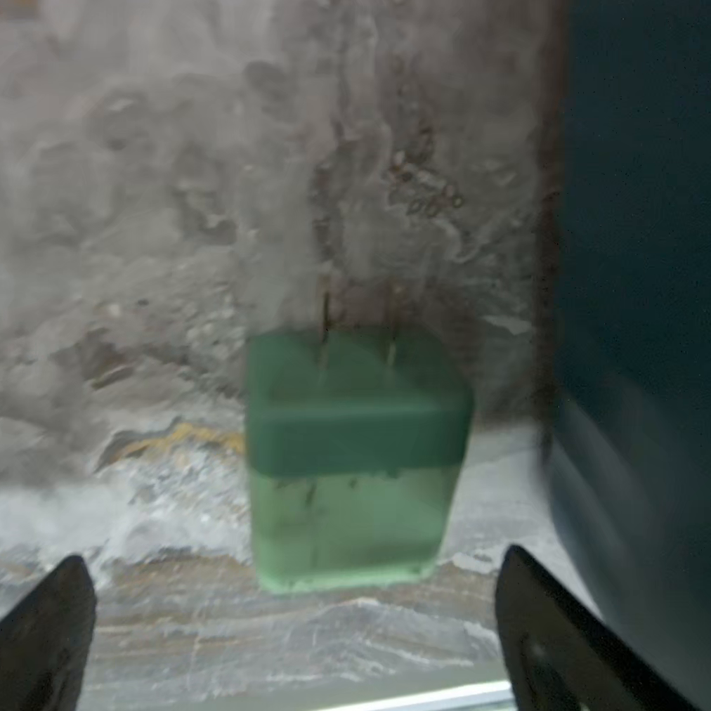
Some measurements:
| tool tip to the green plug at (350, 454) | 3 centimeters. |
